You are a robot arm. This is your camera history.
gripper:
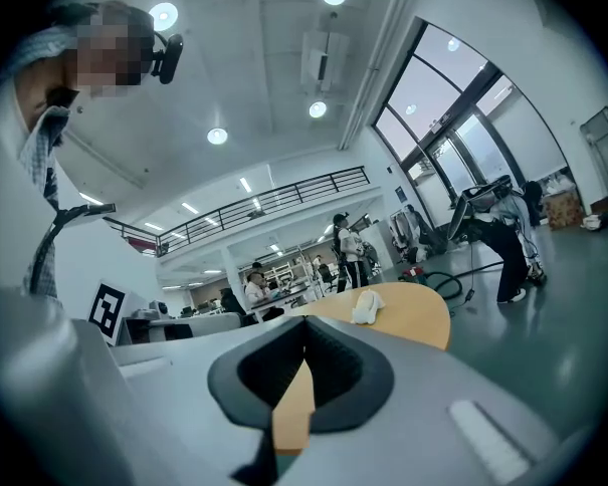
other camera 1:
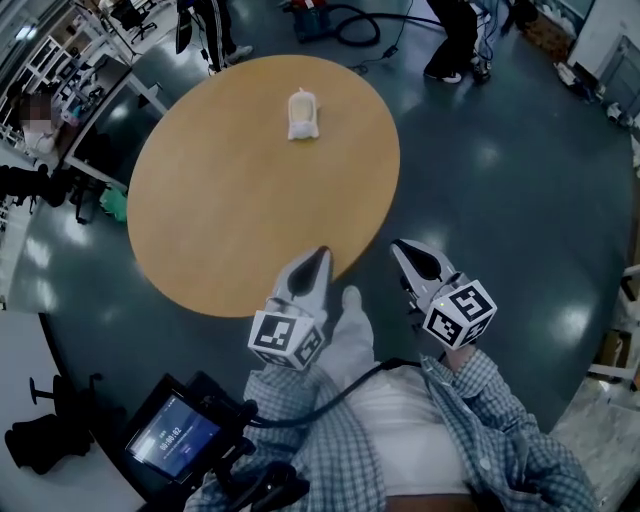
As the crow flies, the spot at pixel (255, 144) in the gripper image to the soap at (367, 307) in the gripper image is 5.00 m.
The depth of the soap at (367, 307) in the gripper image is 0.48 m.
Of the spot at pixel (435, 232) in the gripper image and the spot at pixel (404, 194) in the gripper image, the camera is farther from the spot at pixel (404, 194) in the gripper image.
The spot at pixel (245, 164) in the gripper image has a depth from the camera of 4.27 m.
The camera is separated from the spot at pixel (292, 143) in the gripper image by 4.37 m.
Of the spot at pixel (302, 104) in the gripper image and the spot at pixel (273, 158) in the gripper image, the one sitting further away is the spot at pixel (273, 158) in the gripper image.
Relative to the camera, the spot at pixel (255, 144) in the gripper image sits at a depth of 3.96 m.
